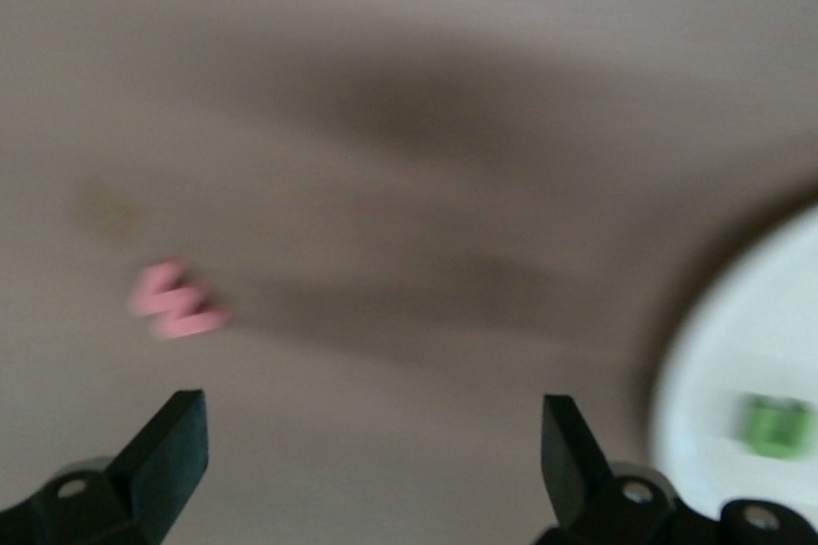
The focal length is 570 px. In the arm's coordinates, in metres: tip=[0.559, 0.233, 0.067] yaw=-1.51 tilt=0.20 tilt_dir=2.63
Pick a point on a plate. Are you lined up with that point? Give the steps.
Plate: pixel (781, 330)
Going straight down, the gripper lands at: (407, 296)
Gap right in the picture ≈ 0.143 m
Gap up in the picture ≈ -0.006 m
Picture right, in the arm's axes = (cos(yaw), sin(yaw)) = (cos(-1.51), sin(-1.51)) = (0.061, -0.998)
Picture up, in the arm's axes = (-sin(yaw), cos(yaw)) = (0.998, 0.061)
Move = gap right × picture right + gap up × picture up = 0.143 × (0.061, -0.998) + (-0.006) × (0.998, 0.061) = (0.003, -0.143) m
Goal = tip + move = (0.559, 0.233) + (0.003, -0.143) = (0.562, 0.090) m
Distance to move = √(0.003² + (-0.143)²) = 0.143 m
Lined up (within 0.02 m)? 0.143 ≥ 0.02, so no
